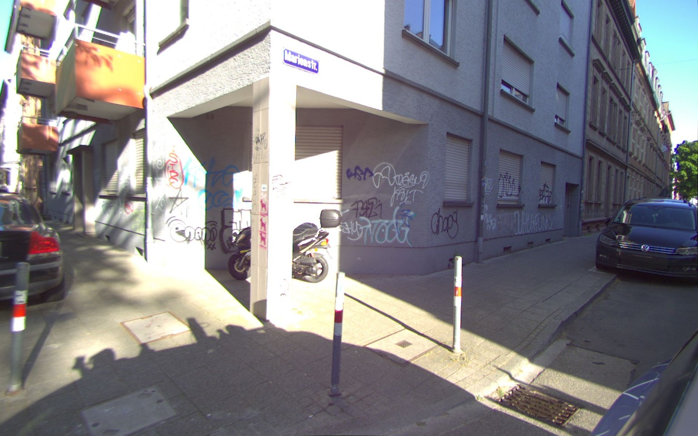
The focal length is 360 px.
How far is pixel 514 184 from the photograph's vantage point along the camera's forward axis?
10.2 metres

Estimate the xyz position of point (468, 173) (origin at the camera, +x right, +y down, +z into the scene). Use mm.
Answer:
(2803, -875, 8123)

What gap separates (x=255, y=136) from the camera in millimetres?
4492

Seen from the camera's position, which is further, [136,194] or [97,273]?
[136,194]

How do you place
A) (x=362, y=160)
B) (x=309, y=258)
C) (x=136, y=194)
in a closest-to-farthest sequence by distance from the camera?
1. (x=309, y=258)
2. (x=362, y=160)
3. (x=136, y=194)

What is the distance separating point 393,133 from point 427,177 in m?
1.03

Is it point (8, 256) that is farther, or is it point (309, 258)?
point (309, 258)

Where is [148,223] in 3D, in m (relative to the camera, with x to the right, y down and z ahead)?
(-3.91, 0.19, 7.19)

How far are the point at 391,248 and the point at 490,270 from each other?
7.35 ft

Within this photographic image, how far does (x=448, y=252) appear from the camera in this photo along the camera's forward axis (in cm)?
749

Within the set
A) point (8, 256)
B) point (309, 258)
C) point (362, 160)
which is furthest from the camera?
point (362, 160)

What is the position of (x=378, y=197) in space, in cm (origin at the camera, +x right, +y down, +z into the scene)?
(64, -29, 678)

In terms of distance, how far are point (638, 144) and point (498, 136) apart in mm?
27058

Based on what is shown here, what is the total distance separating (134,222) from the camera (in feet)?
27.1

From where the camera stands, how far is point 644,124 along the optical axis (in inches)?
1156

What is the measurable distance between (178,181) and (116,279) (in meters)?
1.95

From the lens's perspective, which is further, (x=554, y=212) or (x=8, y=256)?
(x=554, y=212)

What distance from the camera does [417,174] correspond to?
680cm

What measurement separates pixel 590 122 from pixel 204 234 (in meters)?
16.8

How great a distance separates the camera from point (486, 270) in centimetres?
730

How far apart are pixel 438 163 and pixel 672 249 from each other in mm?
4873

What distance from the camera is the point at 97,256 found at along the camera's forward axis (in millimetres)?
7722

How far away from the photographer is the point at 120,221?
909cm
